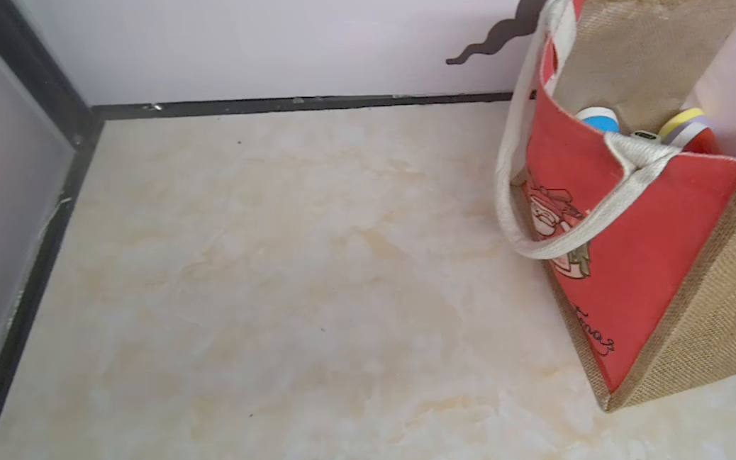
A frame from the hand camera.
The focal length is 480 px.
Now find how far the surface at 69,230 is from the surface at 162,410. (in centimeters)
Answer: Around 21.5 centimeters, point to point.
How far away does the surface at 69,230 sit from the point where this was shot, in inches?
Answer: It's roughly 20.5 inches from the lens.
